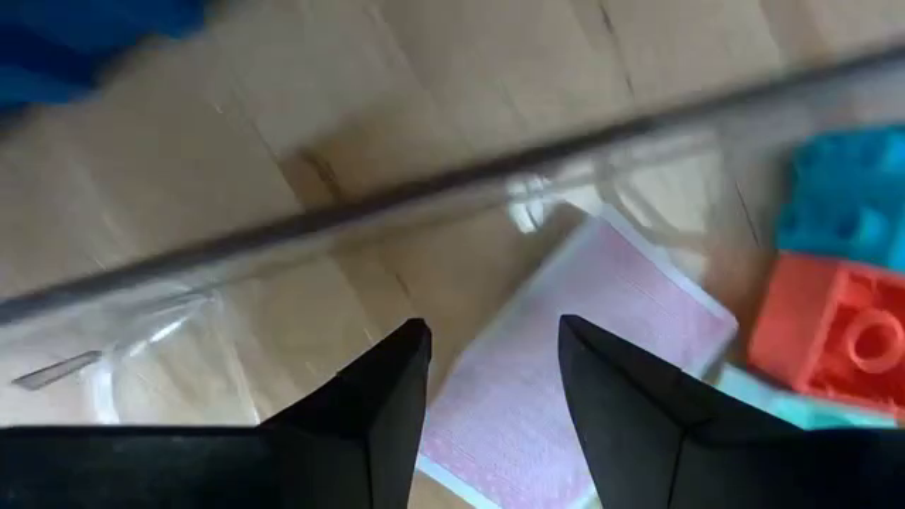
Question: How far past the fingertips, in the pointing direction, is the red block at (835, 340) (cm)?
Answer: 0.6 cm

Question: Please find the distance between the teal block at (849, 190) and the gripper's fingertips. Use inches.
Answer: 3.9 in

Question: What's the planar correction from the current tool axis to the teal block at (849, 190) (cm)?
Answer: right: 9.1 cm, up: 3.2 cm

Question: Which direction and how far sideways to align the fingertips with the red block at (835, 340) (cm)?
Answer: right: 8.7 cm

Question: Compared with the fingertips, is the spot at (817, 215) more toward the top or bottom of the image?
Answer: top

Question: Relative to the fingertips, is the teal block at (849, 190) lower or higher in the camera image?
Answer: higher

